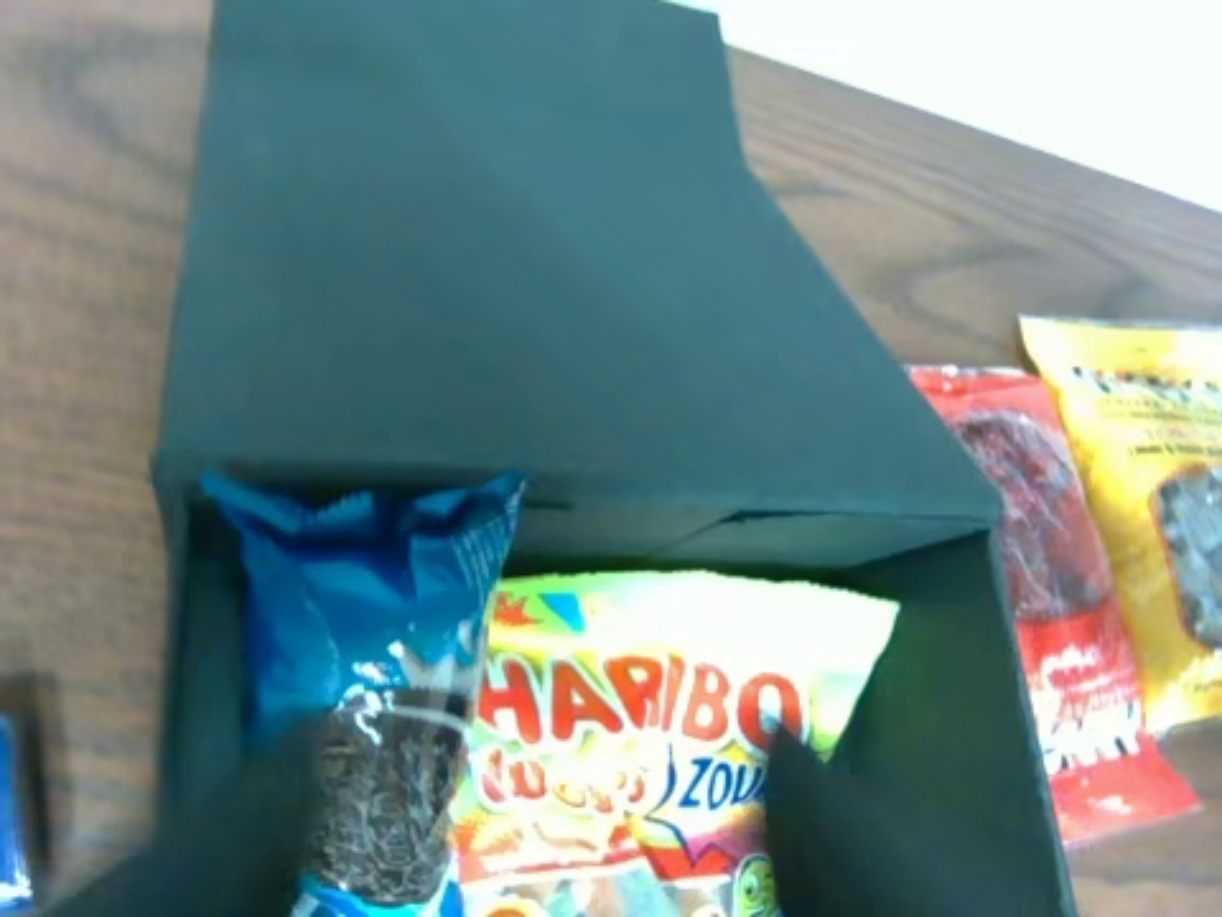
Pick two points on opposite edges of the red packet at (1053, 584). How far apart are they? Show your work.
Physical size ≈ 16.5 cm
Endpoints: (984, 371), (1132, 826)
Size in the image = sqrt((1132 - 984)^2 + (826 - 371)^2) = 478 px
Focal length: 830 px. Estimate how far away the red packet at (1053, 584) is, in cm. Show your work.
Distance from the camera = focal length * physical size / size in the image = 830 * 16.5 / 478 = 28.7 cm
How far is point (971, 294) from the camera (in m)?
0.36
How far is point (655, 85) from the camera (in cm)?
32.8
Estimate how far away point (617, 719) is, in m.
0.21
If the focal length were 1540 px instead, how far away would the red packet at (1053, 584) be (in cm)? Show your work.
Distance from the camera = focal length * physical size / size in the image = 1540 * 16.5 / 478 = 53.2 cm
